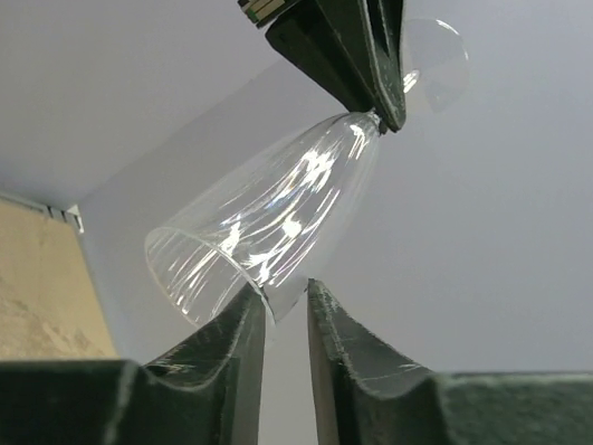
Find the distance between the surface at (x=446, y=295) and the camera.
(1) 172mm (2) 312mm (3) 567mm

3

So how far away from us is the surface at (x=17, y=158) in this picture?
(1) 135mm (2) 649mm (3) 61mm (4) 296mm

2

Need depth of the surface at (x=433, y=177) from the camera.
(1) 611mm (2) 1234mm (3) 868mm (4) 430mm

1

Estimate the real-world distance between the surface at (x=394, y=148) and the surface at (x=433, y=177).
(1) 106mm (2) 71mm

2

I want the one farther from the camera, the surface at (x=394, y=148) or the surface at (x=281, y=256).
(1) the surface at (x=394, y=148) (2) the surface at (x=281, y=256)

1

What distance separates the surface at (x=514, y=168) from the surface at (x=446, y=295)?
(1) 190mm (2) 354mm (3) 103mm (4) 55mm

1

